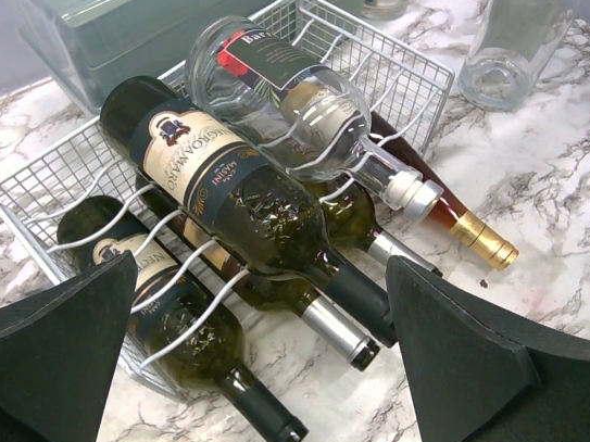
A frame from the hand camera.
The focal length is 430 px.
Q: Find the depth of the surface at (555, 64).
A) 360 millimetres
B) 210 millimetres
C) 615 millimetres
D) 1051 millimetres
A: C
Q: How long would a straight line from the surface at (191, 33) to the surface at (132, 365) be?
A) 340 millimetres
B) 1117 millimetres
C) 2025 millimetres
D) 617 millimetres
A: A
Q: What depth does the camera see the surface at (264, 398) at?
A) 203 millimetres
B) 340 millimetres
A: B
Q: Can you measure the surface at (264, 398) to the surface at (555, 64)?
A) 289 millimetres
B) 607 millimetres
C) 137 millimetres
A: B
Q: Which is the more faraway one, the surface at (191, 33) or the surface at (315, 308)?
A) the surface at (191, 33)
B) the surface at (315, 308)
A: A
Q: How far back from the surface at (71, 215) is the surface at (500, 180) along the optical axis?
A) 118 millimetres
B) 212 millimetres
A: A
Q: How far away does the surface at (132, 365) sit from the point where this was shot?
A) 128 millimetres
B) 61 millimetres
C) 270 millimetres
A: C
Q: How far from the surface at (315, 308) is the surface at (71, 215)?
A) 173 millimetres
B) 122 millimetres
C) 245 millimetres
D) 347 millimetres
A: C
